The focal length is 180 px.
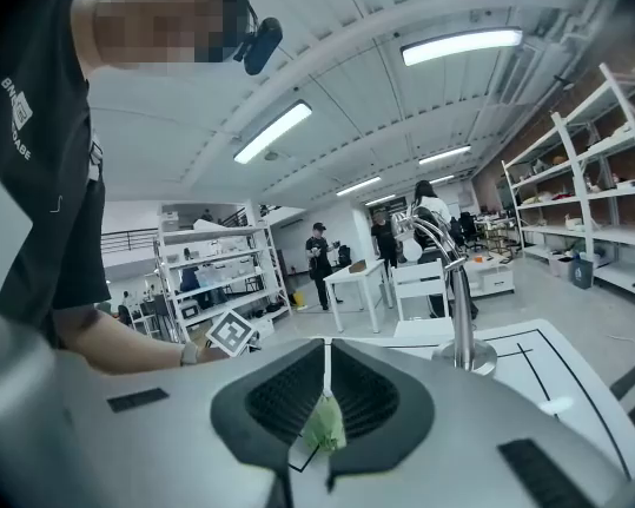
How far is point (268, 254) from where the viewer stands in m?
3.82

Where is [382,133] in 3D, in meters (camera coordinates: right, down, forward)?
(1.088, -2.070, 2.592)

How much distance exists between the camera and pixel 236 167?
282.7 centimetres

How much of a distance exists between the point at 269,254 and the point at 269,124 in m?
2.67

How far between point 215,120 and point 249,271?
2.38 m

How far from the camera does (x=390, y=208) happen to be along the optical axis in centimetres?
499.1

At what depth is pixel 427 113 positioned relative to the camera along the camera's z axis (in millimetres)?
2115

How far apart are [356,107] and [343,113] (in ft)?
0.65

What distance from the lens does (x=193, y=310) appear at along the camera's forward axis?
2.30 meters

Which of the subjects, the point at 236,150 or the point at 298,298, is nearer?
the point at 236,150

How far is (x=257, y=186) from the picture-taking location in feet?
12.72

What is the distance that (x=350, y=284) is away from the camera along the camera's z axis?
156.33 inches

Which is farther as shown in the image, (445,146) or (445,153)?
(445,146)

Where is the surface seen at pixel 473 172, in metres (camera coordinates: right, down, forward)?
(4.654, -2.480, 3.979)

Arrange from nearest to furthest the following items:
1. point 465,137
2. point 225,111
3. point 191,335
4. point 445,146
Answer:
point 225,111 < point 191,335 < point 465,137 < point 445,146

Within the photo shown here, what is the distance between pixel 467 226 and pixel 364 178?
3.21 meters

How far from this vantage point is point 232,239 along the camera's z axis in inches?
121.81
